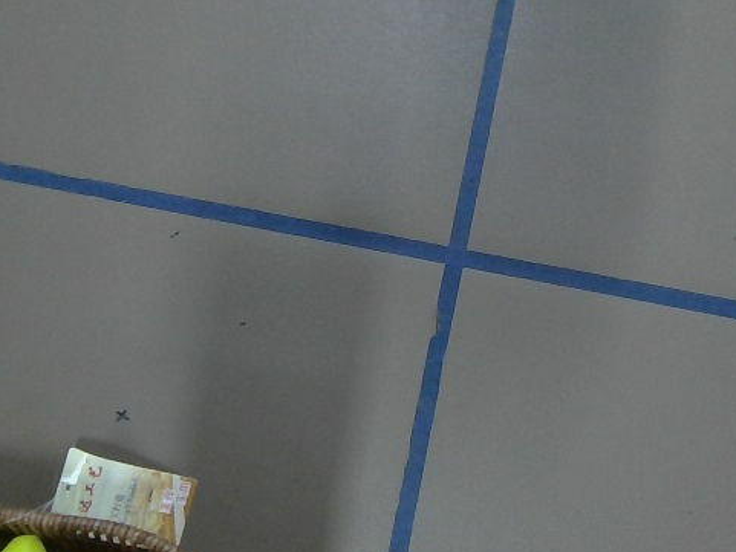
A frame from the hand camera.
- At what distance from the camera does the spot at (113,150) appear (centimetres)?
- 41.4 cm
- Range to the spot at (721,127) (centimetres)?
- 39.3 cm
- i need the depth for the spot at (77,126)
(Unit: centimetres)
- 41.7 cm
- How far is the spot at (207,239) from me, looking through this camera (centimetres)?
- 40.4 cm
- distance from camera to the spot at (632,227) (centimetres)?
- 39.0 cm
- Is the separation between the spot at (557,363) and the camera under 80 cm?
- yes
- Tell me the distance from the viewpoint to the spot at (291,485). (Unit: centimetres)
- 38.6 cm
